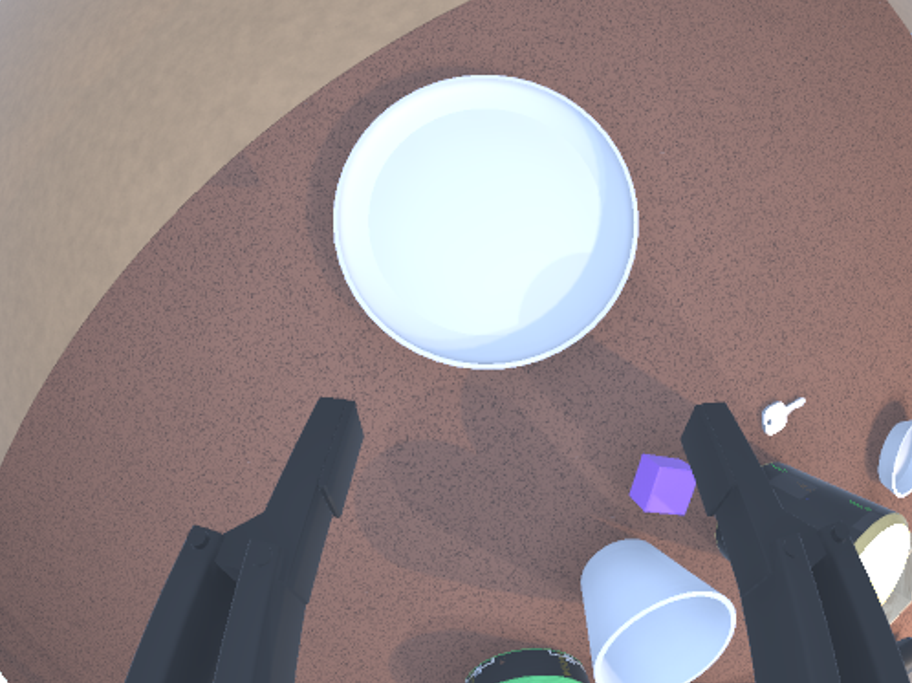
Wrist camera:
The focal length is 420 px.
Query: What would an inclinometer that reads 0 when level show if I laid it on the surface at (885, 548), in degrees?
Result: 0 degrees
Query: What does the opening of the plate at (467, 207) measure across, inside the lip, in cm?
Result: 15.3 cm
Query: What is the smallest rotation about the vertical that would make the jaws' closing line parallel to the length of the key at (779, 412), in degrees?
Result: 19 degrees
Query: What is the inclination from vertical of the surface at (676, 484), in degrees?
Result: 90 degrees
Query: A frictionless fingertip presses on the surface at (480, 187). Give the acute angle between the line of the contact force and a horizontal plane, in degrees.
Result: 90 degrees
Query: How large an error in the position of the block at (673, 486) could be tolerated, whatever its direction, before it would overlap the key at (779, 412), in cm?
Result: 6.4 cm
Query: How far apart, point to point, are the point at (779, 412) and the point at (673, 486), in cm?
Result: 9.7 cm
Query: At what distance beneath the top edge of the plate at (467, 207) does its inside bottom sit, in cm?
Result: 1.1 cm
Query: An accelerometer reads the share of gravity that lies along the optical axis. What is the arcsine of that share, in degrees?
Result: 87 degrees
